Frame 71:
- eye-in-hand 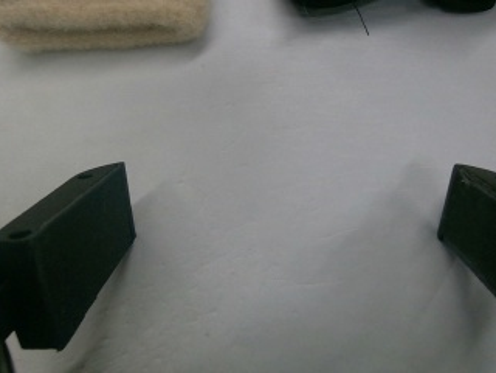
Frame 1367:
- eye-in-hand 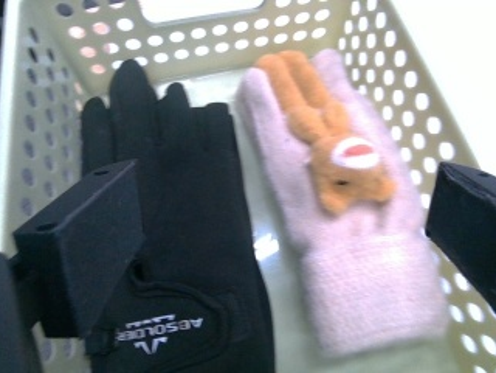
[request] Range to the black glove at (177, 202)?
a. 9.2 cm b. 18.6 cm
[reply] b. 18.6 cm
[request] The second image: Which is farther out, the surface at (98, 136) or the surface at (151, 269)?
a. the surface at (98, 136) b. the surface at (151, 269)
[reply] a. the surface at (98, 136)
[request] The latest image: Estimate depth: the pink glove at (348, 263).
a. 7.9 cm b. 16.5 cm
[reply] b. 16.5 cm
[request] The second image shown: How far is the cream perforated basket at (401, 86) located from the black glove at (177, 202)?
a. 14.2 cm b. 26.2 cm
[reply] a. 14.2 cm
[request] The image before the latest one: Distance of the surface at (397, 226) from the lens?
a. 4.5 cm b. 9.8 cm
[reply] b. 9.8 cm
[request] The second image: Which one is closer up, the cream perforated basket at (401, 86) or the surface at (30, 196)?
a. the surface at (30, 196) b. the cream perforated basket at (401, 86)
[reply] a. the surface at (30, 196)
